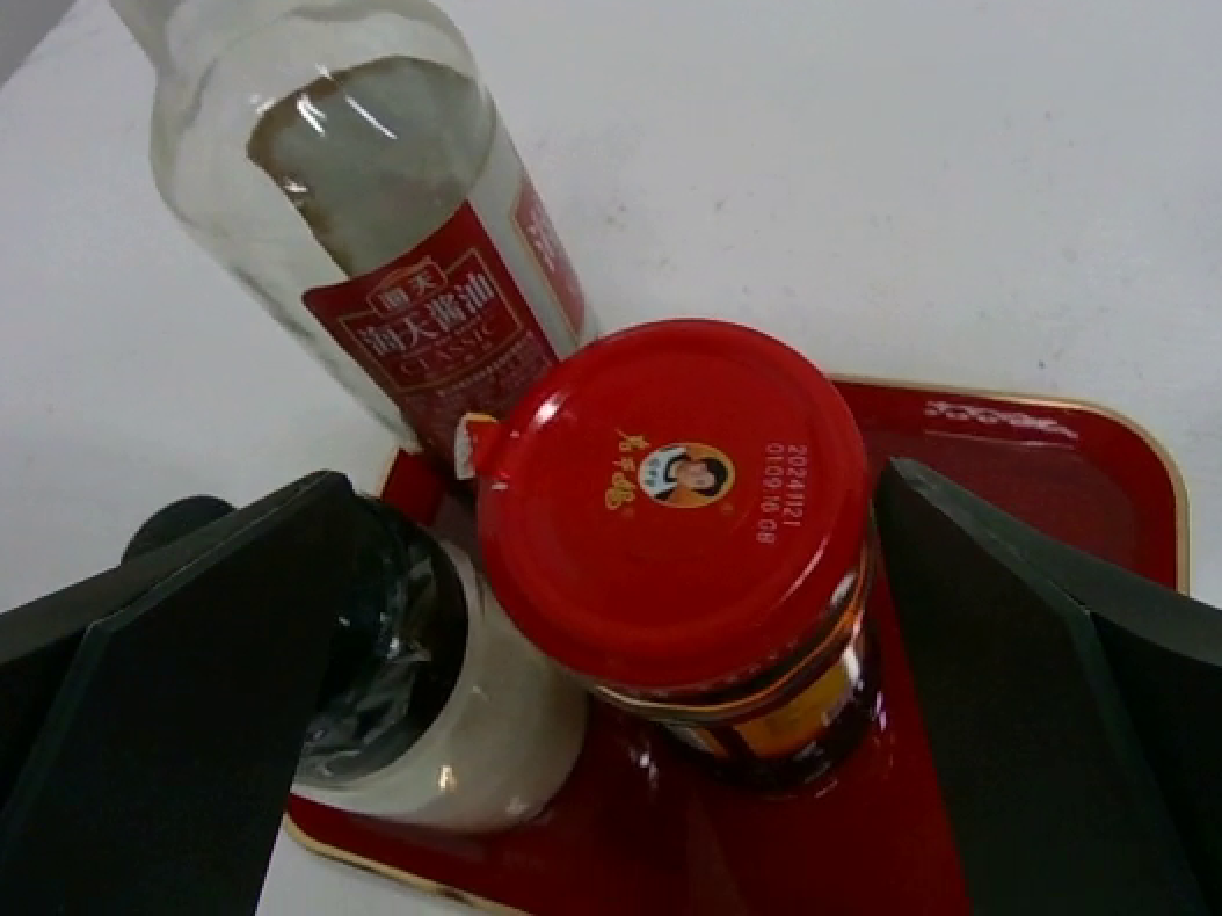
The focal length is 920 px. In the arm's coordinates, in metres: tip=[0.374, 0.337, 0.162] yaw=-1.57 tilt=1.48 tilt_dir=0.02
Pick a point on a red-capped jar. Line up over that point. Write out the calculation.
Red-capped jar: pixel (687, 464)
Spot straight below the gripper: (616, 491)
Error right in the picture ≈ 0.012 m
Error up in the picture ≈ 0.004 m
Picture right, in the arm's axes = (cos(yaw), sin(yaw)) = (cos(-1.57), sin(-1.57)) = (0.001, -1.000)
Picture up, in the arm's axes = (-sin(yaw), cos(yaw)) = (1.000, 0.001)
Move = error right × picture right + error up × picture up = 0.012 × (0.001, -1.000) + 0.004 × (1.000, 0.001) = (0.004, -0.012) m
New position = tip + move = (0.374, 0.337) + (0.004, -0.012) = (0.378, 0.325) m
Length of the move = √(0.004² + (-0.012)²) = 0.013 m
Lined up already (within 0.02 m)? 0.013 < 0.02, so yes
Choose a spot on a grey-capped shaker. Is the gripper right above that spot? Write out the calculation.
Grey-capped shaker: pixel (444, 696)
Spot straight below the gripper: (616, 491)
Error right in the picture ≈ -0.052 m
Error up in the picture ≈ -0.016 m
Picture right, in the arm's axes = (cos(yaw), sin(yaw)) = (cos(-1.57), sin(-1.57)) = (0.001, -1.000)
Picture up, in the arm's axes = (-sin(yaw), cos(yaw)) = (1.000, 0.001)
Move = error right × picture right + error up × picture up = -0.052 × (0.001, -1.000) + (-0.016) × (1.000, 0.001) = (-0.016, 0.052) m
New position = tip + move = (0.374, 0.337) + (-0.016, 0.052) = (0.358, 0.389) m
Length of the move = √((-0.016)² + 0.052²) = 0.054 m
Lined up (within 0.02 m)? 0.054 ≥ 0.02, so no
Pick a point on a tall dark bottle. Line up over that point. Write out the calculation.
Tall dark bottle: pixel (362, 244)
Spot straight below the gripper: (616, 491)
Error right in the picture ≈ -0.041 m
Error up in the picture ≈ 0.043 m
Picture right, in the arm's axes = (cos(yaw), sin(yaw)) = (cos(-1.57), sin(-1.57)) = (0.001, -1.000)
Picture up, in the arm's axes = (-sin(yaw), cos(yaw)) = (1.000, 0.001)
Move = error right × picture right + error up × picture up = -0.041 × (0.001, -1.000) + 0.043 × (1.000, 0.001) = (0.043, 0.041) m
New position = tip + move = (0.374, 0.337) + (0.043, 0.041) = (0.417, 0.378) m
Length of the move = √(0.043² + 0.041²) = 0.059 m
Lined up already (within 0.02 m)? 0.059 ≥ 0.02, so no
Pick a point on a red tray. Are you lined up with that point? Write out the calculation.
Red tray: pixel (1104, 441)
Spot straight below the gripper: (616, 491)
Error right in the picture ≈ 0.112 m
Error up in the picture ≈ 0.062 m
Picture right, in the arm's axes = (cos(yaw), sin(yaw)) = (cos(-1.57), sin(-1.57)) = (0.001, -1.000)
Picture up, in the arm's axes = (-sin(yaw), cos(yaw)) = (1.000, 0.001)
Move = error right × picture right + error up × picture up = 0.112 × (0.001, -1.000) + 0.062 × (1.000, 0.001) = (0.062, -0.112) m
New position = tip + move = (0.374, 0.337) + (0.062, -0.112) = (0.436, 0.225) m
Length of the move = √(0.062² + (-0.112)²) = 0.128 m
Lined up (within 0.02 m)? 0.128 ≥ 0.02, so no
